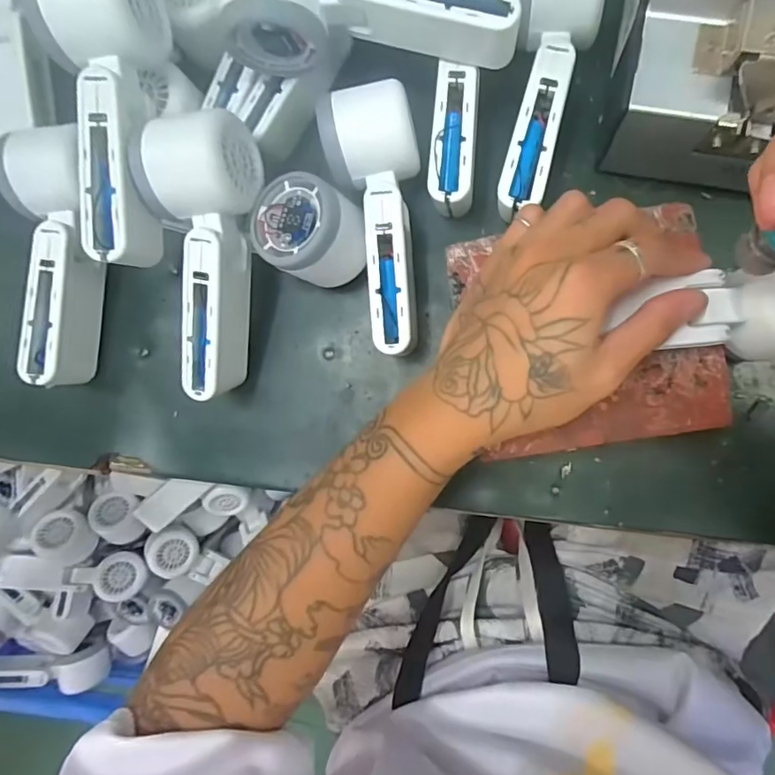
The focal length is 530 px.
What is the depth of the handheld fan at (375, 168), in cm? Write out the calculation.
Edges: (353, 86), (411, 351)
Actual span ≈ 16.9 cm
Apparent span = √((411 − 353)² + (351 − 86)²) = 271 px
Depth = focal length × actual span / apparent span = 530 × 16.9 / 271 = 33.1 cm
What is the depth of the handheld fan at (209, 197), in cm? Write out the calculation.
Edges: (176, 114), (239, 386)
Actual span ≈ 16.9 cm
Apparent span = √((239 − 176)² + (386 − 114)²) = 279 px
Depth = focal length × actual span / apparent span = 530 × 16.9 / 279 = 32.1 cm
